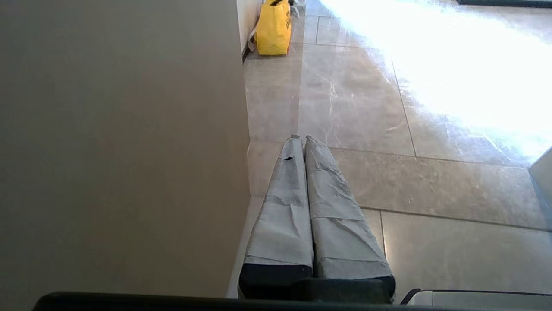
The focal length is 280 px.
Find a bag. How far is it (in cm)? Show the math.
Pixel: (273, 36)
Endpoints: (256, 27), (290, 27)
Apparent size = 290 - 256 = 34 px
True size ≈ 18.3 cm
Depth = focal length · true size / apparent size = 280 · 18.3 / 34 = 150.7 cm
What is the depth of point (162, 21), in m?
0.289
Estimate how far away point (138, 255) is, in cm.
28.5
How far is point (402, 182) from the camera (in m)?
0.946
